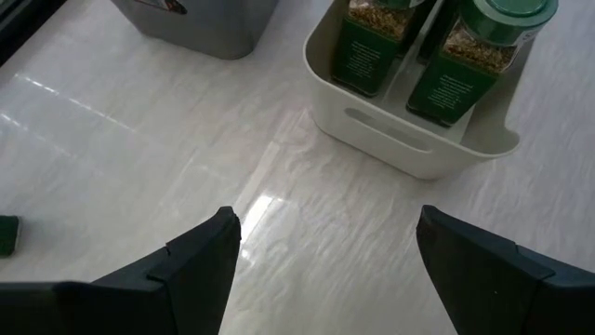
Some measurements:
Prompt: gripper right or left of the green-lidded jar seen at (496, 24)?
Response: Left.

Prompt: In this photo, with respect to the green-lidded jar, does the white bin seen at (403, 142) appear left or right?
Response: Left.

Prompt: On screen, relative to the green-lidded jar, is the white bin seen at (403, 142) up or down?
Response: Down.

